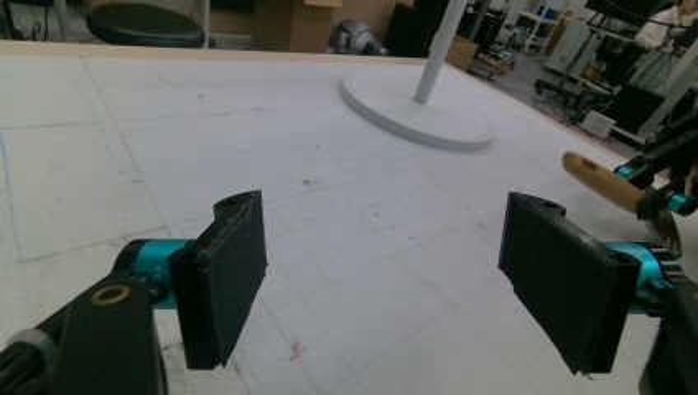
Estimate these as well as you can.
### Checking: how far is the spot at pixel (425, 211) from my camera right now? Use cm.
About 28.9 cm.

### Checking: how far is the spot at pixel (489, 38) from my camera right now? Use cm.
About 353.5 cm.

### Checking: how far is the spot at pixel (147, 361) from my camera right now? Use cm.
About 4.7 cm.

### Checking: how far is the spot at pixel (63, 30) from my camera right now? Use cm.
About 155.8 cm.

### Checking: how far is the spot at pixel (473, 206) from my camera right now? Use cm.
About 31.4 cm.

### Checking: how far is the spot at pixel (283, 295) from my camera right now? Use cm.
About 19.2 cm.

